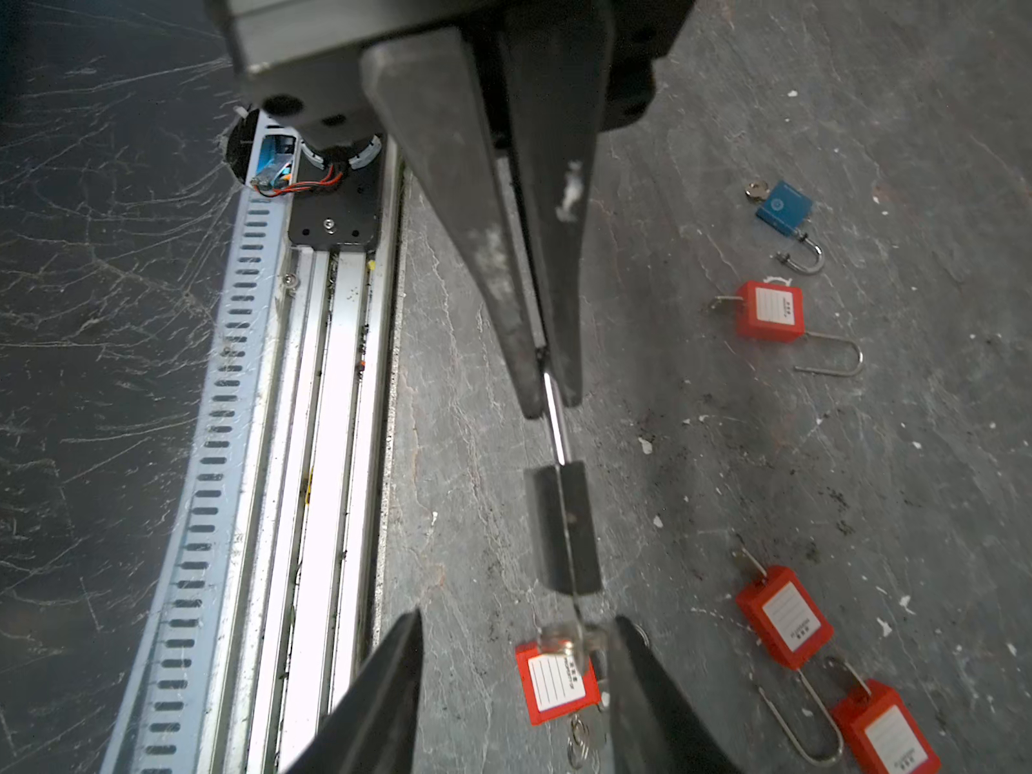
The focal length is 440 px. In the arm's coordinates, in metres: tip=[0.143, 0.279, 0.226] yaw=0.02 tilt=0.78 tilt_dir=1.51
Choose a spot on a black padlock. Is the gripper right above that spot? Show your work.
Black padlock: pixel (570, 529)
Where the gripper would land: (487, 567)
Error right in the image ≈ 0.013 m
Error up in the image ≈ 0.021 m
Image right, in the arm's axes = (cos(yaw), sin(yaw)) = (cos(0.02), sin(0.02)) = (1.000, 0.020)
Image up, in the arm's axes = (-sin(yaw), cos(yaw)) = (-0.020, 1.000)
Move = error right × image right + error up × image up = 0.013 × (1.000, 0.020) + 0.021 × (-0.020, 1.000) = (0.013, 0.021) m
Target = tip + move = (0.143, 0.279) + (0.013, 0.021) = (0.156, 0.300) m
Distance to move = √(0.013² + 0.021²) = 0.025 m
Lined up (within 0.02 m)? 0.025 ≥ 0.02, so no
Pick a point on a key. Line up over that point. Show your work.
Key: pixel (564, 637)
Where the gripper would land: (487, 567)
Error right in the image ≈ 0.049 m
Error up in the image ≈ -0.040 m
Image right, in the arm's axes = (cos(yaw), sin(yaw)) = (cos(0.02), sin(0.02)) = (1.000, 0.020)
Image up, in the arm's axes = (-sin(yaw), cos(yaw)) = (-0.020, 1.000)
Move = error right × image right + error up × image up = 0.049 × (1.000, 0.020) + (-0.040) × (-0.020, 1.000) = (0.050, -0.039) m
Target = tip + move = (0.143, 0.279) + (0.050, -0.039) = (0.193, 0.240) m
Distance to move = √(0.050² + (-0.039)²) = 0.063 m
Lined up to begin with (within 0.02 m)? 0.063 ≥ 0.02, so no
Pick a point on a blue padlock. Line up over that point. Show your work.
Blue padlock: pixel (785, 208)
Where the gripper would land: (487, 567)
Error right in the image ≈ 0.258 m
Error up in the image ≈ 0.273 m
Image right, in the arm's axes = (cos(yaw), sin(yaw)) = (cos(0.02), sin(0.02)) = (1.000, 0.020)
Image up, in the arm's axes = (-sin(yaw), cos(yaw)) = (-0.020, 1.000)
Move = error right × image right + error up × image up = 0.258 × (1.000, 0.020) + 0.273 × (-0.020, 1.000) = (0.253, 0.278) m
Target = tip + move = (0.143, 0.279) + (0.253, 0.278) = (0.396, 0.557) m
Distance to move = √(0.253² + 0.278²) = 0.376 m
Lined up to begin with (within 0.02 m)? 0.376 ≥ 0.02, so no
